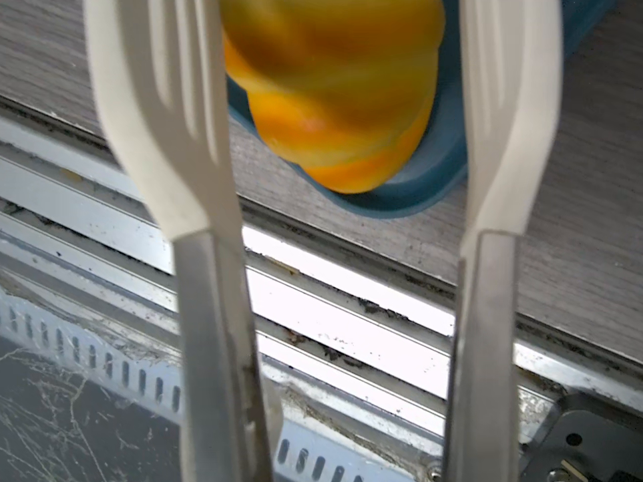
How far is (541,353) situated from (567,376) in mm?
14

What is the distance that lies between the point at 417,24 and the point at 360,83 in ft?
0.072

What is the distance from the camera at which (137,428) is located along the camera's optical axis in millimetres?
268

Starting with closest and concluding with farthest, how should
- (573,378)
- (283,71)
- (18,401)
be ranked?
(283,71)
(573,378)
(18,401)

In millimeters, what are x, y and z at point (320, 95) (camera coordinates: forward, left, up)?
(124, 0, 36)

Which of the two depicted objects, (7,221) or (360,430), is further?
(7,221)

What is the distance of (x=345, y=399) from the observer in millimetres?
210

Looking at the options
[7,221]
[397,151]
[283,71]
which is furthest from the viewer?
[7,221]

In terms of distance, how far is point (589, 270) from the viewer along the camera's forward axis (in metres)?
0.157

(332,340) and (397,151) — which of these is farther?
(332,340)

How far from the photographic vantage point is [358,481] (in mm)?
222

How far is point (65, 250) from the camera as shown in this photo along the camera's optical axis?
0.246m

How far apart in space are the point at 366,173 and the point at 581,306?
0.096 metres

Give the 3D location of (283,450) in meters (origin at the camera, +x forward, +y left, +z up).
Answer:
(0.234, 0.019, -0.105)

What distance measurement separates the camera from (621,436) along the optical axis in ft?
0.502

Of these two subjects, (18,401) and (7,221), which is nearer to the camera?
(7,221)

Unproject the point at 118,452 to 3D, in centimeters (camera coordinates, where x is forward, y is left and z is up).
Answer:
(28.1, 12.4, -12.4)

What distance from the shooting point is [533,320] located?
17.3 cm

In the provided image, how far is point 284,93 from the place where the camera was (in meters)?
0.128

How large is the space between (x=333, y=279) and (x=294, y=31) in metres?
0.104

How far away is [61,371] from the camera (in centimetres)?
27.5

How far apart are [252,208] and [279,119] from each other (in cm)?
7.6

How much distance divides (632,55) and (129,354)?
10.08 inches
